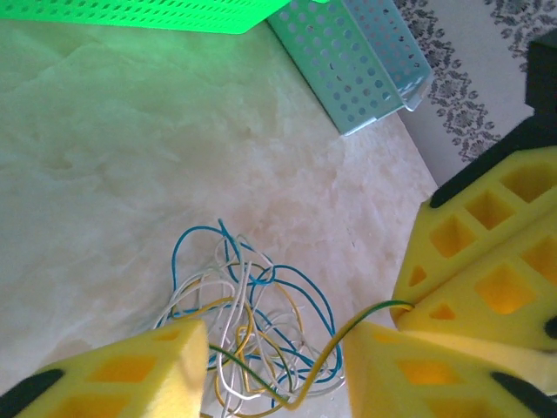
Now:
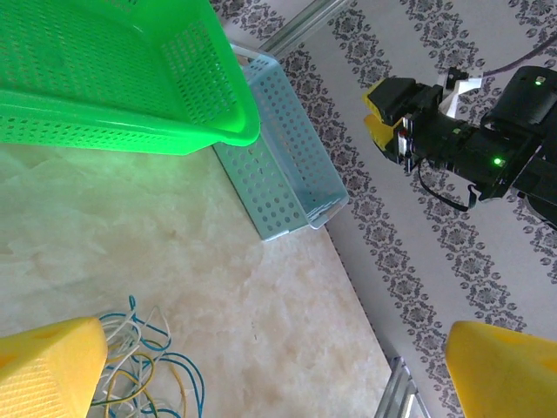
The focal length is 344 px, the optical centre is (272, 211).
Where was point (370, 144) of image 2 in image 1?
[452, 4]
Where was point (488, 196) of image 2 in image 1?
moved
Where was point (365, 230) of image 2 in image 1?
[446, 116]
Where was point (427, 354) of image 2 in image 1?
hidden
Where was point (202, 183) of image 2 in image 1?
[266, 69]
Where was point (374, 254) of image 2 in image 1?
[458, 144]
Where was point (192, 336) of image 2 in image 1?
[291, 249]
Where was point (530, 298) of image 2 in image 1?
out of view
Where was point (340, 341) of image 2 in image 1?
hidden
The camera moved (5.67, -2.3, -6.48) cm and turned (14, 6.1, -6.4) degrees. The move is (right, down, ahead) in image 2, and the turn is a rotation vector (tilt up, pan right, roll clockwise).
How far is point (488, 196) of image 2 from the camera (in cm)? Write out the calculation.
Match in image 1: it moved, so can't triangulate
Depth by eye ~ 37.0 cm
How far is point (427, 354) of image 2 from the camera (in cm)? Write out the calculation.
Match in image 1: hidden, so can't triangulate
Depth by eye ~ 69.0 cm
